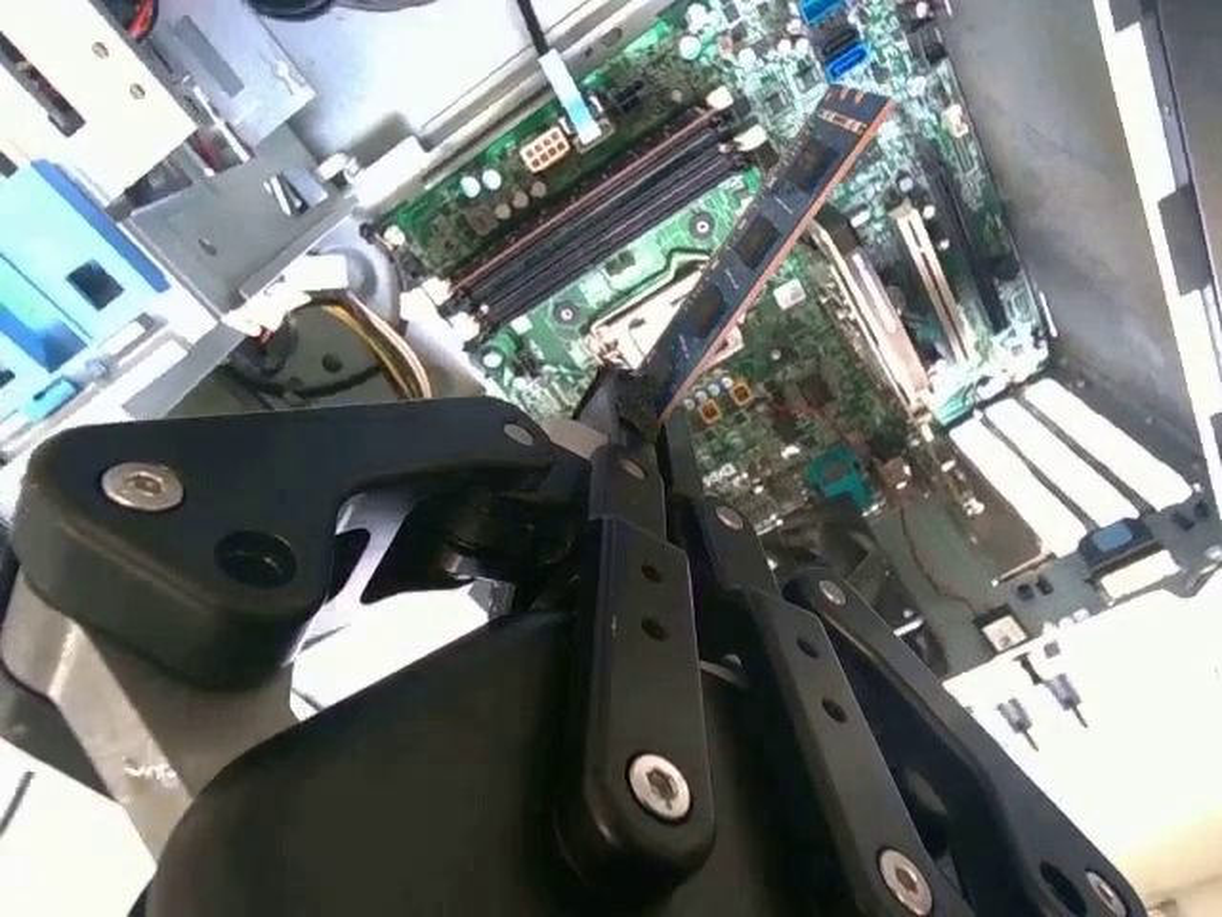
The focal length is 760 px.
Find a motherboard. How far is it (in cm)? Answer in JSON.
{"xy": [566, 243], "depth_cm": 33.8}
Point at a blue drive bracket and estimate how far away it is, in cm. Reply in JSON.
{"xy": [79, 277], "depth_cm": 19.4}
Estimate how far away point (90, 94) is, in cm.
17.7
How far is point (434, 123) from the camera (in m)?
0.332
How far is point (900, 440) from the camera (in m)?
0.394
